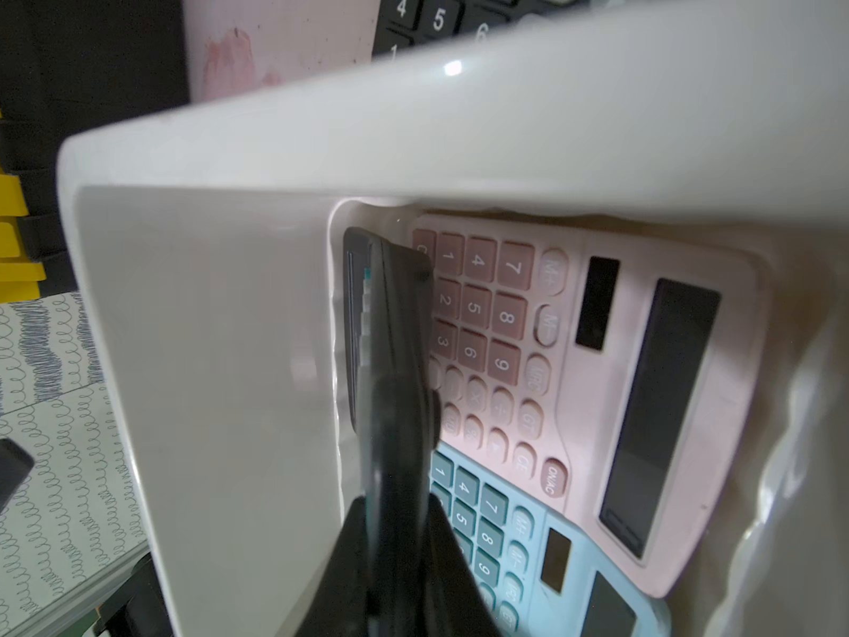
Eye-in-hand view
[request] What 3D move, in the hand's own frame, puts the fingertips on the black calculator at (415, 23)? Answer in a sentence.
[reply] The hand-frame displacement from the fingertips to the black calculator at (415, 23) is 9 millimetres right, 124 millimetres up and 133 millimetres forward.
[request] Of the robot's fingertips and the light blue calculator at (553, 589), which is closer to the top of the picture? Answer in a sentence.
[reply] The robot's fingertips are closer to the top edge than the light blue calculator at (553, 589).
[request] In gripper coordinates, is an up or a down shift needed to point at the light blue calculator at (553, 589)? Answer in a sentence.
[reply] To aim directly at the light blue calculator at (553, 589), the end effector must shift, in its own frame, down.
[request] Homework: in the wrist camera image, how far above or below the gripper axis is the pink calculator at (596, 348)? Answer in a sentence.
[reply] In the wrist camera image, the vertical offset of the pink calculator at (596, 348) from the gripper's pointing line is 17 millimetres up.
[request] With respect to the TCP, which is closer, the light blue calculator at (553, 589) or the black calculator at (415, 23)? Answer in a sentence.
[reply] The jaws are nearer to one of the light blue calculator at (553, 589) and the black calculator at (415, 23), namely the light blue calculator.
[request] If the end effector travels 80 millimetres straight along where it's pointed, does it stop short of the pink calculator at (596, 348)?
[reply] no
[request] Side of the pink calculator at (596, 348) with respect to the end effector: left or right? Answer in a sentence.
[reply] The pink calculator at (596, 348) lies to the gripper's right.
